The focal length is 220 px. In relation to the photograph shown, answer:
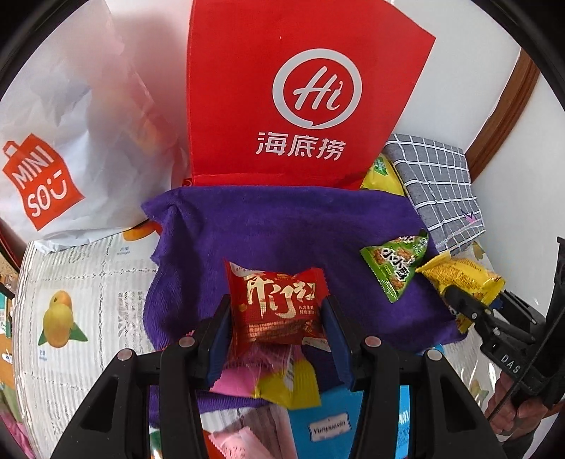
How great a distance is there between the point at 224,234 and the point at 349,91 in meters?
0.20

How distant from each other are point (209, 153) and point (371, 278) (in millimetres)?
224

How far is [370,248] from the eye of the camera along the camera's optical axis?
0.799 ft

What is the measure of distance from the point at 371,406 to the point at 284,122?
0.21m

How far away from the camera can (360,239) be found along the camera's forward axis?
26.7 centimetres

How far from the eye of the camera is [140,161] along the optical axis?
0.16 meters

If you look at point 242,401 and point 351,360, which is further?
point 242,401

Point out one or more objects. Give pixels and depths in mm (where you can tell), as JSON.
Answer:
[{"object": "purple towel", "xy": [283, 222], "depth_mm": 255}, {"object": "yellow packet", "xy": [463, 279], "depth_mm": 138}, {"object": "blue box", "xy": [328, 420], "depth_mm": 101}, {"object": "green triangular packet", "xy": [397, 265], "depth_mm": 222}, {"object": "white shopping bag", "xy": [64, 141]}, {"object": "red snack packet", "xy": [277, 305], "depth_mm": 107}]

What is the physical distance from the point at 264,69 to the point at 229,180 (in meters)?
0.13

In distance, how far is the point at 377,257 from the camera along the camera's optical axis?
0.777 feet

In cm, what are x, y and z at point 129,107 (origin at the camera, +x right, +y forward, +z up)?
(-12.7, 12.5, 11.8)

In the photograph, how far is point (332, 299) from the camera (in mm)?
108

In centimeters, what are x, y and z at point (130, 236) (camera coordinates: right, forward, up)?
(-16.9, 20.8, 0.9)

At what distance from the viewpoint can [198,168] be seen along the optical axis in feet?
0.67

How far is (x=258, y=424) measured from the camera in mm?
135

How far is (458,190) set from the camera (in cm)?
36.3

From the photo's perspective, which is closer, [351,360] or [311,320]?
[351,360]

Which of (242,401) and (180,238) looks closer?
(242,401)
